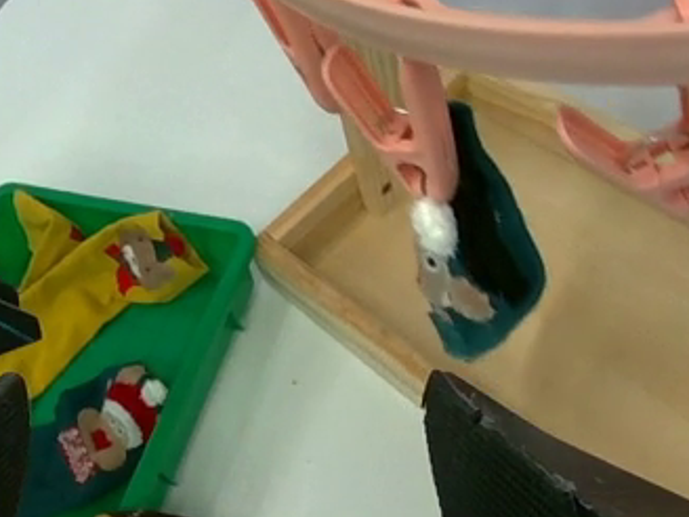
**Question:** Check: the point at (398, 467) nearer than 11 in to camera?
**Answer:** no

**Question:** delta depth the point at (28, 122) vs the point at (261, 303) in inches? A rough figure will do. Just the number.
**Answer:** 6

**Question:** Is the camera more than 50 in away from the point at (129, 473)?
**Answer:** no

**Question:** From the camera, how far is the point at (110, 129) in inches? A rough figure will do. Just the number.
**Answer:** 30

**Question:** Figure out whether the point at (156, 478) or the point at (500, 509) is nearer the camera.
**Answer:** point at (500, 509)

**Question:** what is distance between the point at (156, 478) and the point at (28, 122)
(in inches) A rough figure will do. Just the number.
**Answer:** 17

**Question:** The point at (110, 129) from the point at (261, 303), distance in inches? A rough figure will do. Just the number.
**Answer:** 10

